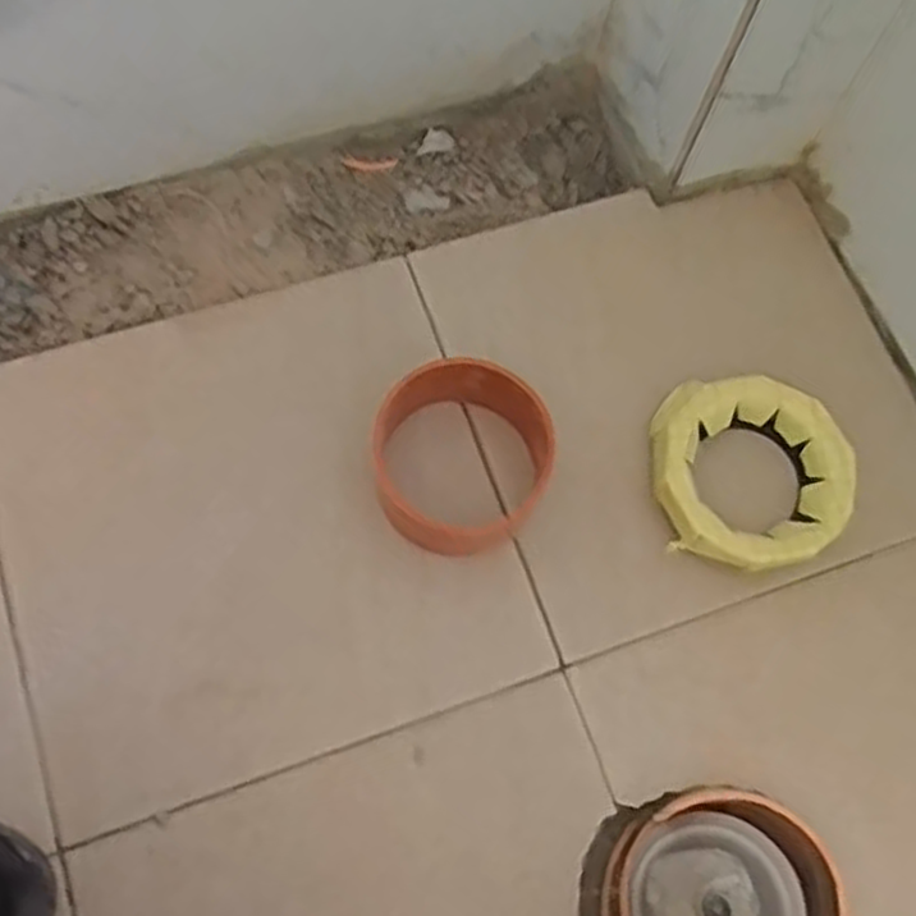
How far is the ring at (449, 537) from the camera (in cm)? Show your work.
Edges: (462, 357), (462, 556)
Actual span ≈ 11.8 cm
Span in pixels = 556 - 357 = 199 px
Focal length ≈ 950 px
Depth = focal length × actual span / span in pixels = 950 × 11.8 / 199 = 56.3 cm
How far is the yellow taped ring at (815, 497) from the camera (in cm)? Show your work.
Edges: (650, 473), (856, 473)
Actual span ≈ 12.9 cm
Span in pixels = 856 - 650 = 206 px
Depth = focal length × actual span / span in pixels = 950 × 12.9 / 206 = 59.5 cm
